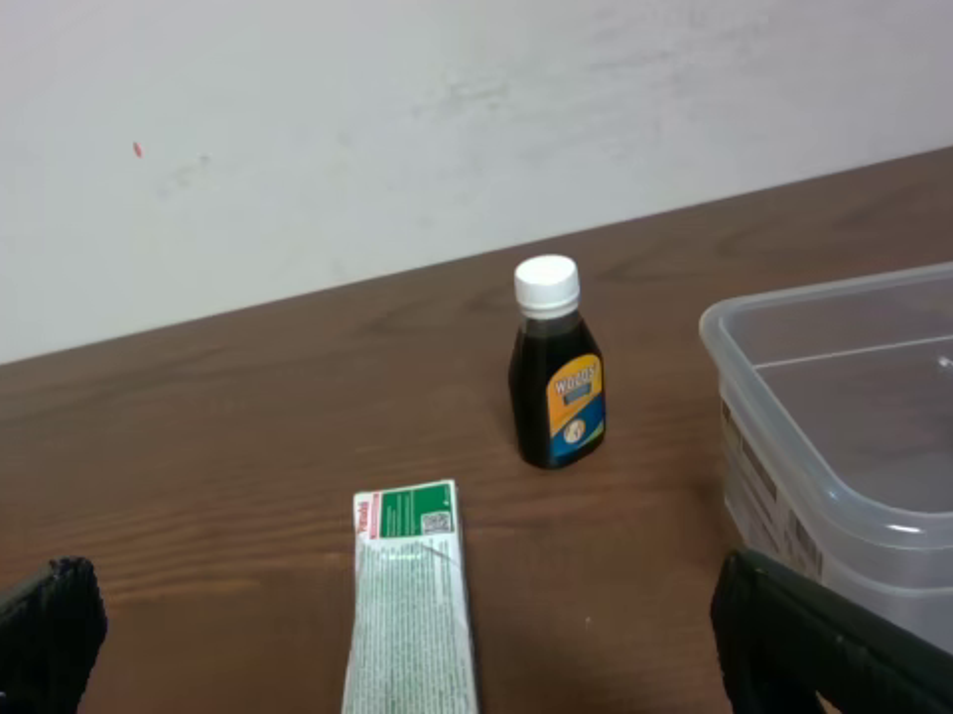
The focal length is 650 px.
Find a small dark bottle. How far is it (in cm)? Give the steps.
Pixel: (556, 359)
Endpoints: (512, 364), (603, 359)
Size in the image = √((603 − 512)² + (364 − 359)²) = 91 px
Actual size ≈ 4.6 cm
Depth = focal length × actual size / size in the image = 650 × 4.6 / 91 = 32.9 cm
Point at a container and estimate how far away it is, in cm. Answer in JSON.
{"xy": [870, 363], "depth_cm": 27.8}
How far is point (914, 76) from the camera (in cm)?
54.9
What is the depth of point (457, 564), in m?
0.273
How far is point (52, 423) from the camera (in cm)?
52.1
